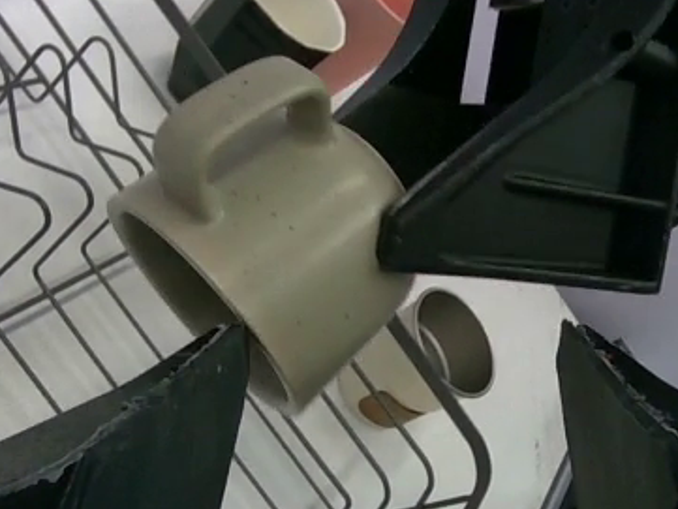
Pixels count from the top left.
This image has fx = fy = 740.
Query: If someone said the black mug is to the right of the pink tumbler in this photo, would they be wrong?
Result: Yes.
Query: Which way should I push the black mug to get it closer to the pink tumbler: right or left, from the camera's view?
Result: Right.
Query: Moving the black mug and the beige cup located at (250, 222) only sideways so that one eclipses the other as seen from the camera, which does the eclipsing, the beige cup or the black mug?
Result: The beige cup.
